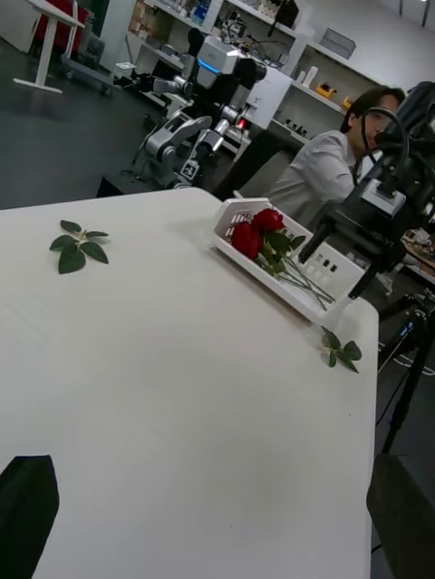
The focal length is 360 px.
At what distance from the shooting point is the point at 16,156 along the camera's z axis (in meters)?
2.49

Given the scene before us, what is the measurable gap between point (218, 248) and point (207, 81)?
5.597ft

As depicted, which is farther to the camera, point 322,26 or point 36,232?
point 322,26

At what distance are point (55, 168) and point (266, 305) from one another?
8.015ft

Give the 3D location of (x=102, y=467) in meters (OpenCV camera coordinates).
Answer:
(-0.111, 0.175, 0.347)

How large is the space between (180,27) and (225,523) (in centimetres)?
710.5

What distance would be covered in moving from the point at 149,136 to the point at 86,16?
4.61 metres

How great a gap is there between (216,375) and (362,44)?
19.182ft

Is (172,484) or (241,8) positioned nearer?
(172,484)

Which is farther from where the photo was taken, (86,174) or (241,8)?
(241,8)

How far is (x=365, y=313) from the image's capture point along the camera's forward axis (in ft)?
3.41

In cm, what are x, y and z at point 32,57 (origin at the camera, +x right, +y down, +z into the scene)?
(-256.1, -326.1, 491.1)

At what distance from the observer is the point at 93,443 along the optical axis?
36.1 centimetres

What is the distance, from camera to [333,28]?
4831 mm

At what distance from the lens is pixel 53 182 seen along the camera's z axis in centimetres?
245.1

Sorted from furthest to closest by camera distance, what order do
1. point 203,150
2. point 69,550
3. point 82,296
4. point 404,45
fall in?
1. point 404,45
2. point 203,150
3. point 82,296
4. point 69,550

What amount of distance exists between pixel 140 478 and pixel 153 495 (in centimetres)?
2.1

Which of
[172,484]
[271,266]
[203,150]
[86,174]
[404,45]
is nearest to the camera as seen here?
[172,484]

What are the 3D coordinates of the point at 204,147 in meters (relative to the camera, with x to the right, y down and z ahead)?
(-0.066, -0.851, 2.118)

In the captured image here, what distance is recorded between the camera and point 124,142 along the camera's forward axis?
3.87m

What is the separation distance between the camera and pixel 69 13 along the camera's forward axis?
4.59m

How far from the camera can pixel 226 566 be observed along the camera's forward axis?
12.94 inches

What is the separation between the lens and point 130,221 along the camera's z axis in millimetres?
790
